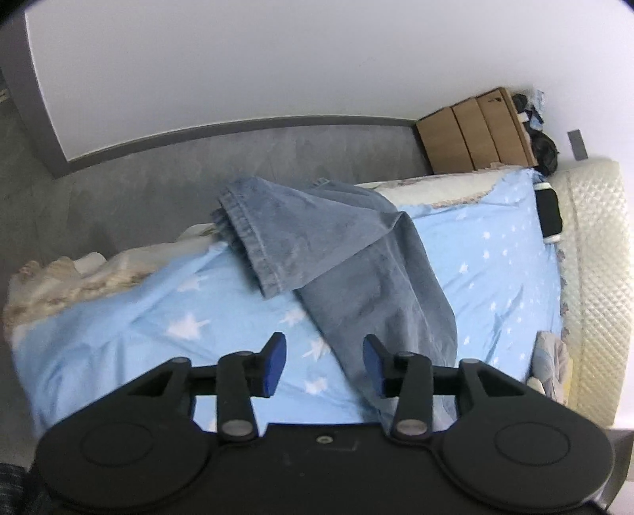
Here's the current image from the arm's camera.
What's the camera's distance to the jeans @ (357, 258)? 35.8 centimetres.
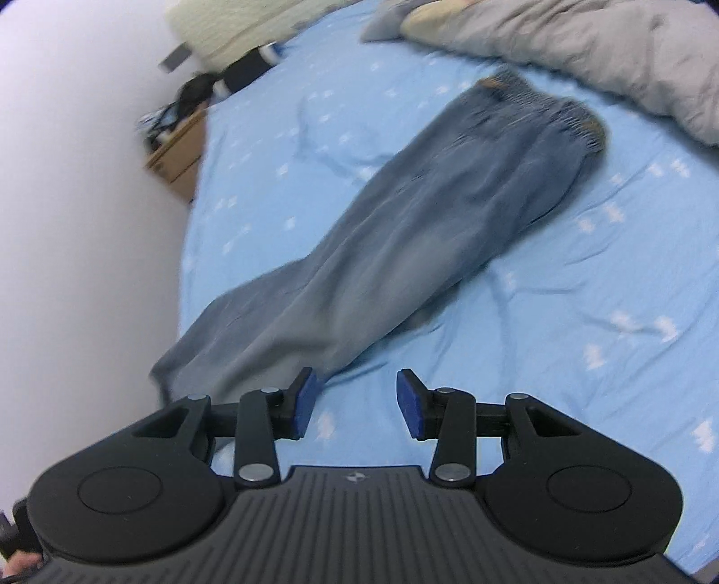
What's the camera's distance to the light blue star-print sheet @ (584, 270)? 28.7 centimetres.
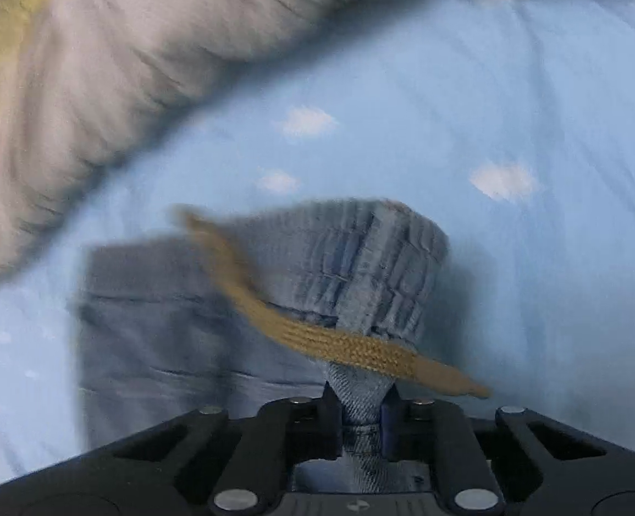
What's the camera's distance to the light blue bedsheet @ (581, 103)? 17.8 centimetres.
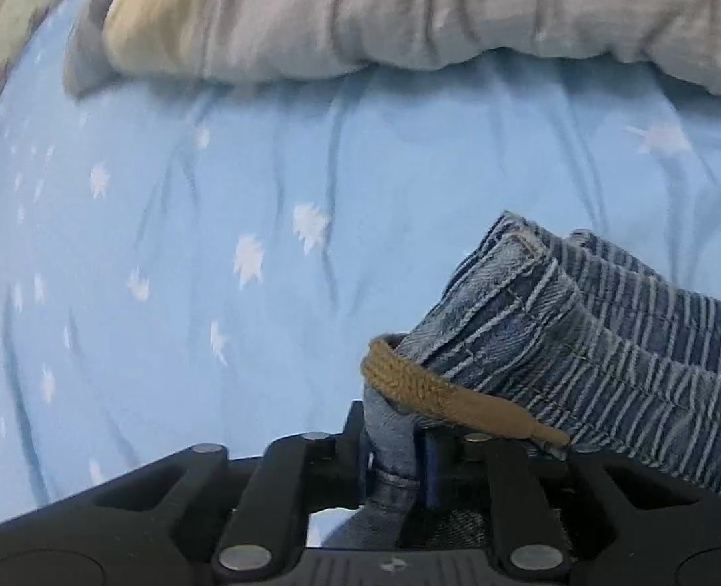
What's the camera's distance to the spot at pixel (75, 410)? 35.8 centimetres.
